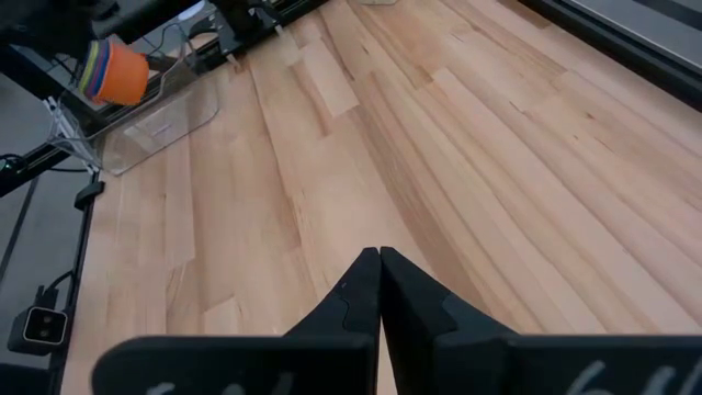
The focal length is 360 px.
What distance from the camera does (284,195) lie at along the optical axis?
0.449 metres

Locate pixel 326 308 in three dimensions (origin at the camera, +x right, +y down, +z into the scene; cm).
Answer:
(-0.4, 2.1, 6.8)

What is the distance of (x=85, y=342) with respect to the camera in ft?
1.451

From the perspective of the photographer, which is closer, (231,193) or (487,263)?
(487,263)

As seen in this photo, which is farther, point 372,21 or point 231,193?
point 372,21

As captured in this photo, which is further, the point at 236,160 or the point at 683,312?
the point at 236,160

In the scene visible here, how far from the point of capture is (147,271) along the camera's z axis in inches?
18.42

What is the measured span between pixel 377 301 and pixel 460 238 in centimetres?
28.3

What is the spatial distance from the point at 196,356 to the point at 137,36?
3.657 ft

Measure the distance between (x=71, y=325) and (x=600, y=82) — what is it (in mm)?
692

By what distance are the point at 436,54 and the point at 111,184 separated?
1.870 ft

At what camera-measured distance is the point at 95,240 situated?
546mm

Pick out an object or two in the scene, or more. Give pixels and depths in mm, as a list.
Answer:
- basket (165,124): 594 mm

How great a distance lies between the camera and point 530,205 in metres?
0.328

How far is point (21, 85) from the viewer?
615 millimetres

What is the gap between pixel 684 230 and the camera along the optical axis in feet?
0.897

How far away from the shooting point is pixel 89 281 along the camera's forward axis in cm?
50.2

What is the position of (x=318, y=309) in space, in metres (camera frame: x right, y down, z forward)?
(-0.005, 0.021, 0.068)
